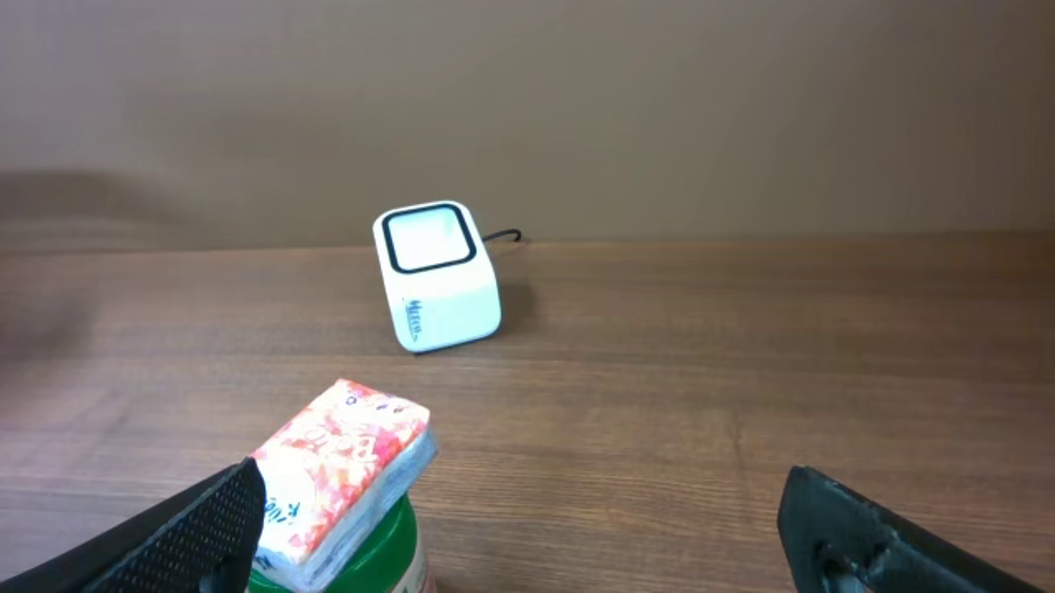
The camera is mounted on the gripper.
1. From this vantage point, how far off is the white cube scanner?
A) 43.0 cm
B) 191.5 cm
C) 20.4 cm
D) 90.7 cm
A)
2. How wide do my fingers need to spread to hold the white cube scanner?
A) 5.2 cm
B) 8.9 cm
B)
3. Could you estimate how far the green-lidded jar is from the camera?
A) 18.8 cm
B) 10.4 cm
A)
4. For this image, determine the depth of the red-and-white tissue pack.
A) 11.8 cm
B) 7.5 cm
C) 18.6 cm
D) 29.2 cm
C)
